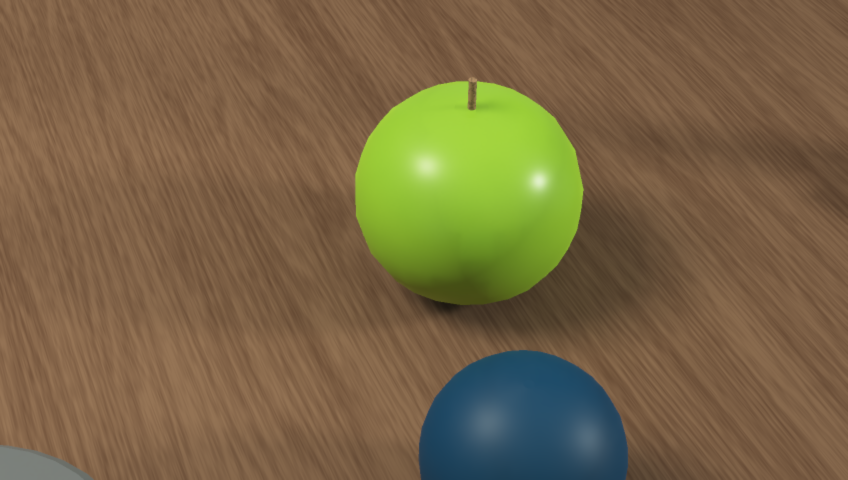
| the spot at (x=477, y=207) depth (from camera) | 381 millimetres |
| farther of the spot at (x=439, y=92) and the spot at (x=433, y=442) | the spot at (x=439, y=92) |
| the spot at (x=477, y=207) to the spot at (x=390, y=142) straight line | 35 millimetres |
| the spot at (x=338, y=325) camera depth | 418 millimetres |
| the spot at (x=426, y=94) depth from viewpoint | 405 millimetres |
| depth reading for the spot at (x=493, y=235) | 383 millimetres |
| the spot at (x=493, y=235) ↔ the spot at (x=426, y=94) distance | 53 millimetres |
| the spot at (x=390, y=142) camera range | 395 millimetres |
